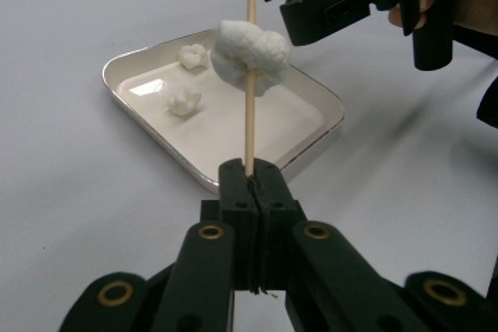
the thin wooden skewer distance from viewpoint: 11.6 cm.
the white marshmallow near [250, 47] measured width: 2.8 cm.
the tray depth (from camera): 25.7 cm.
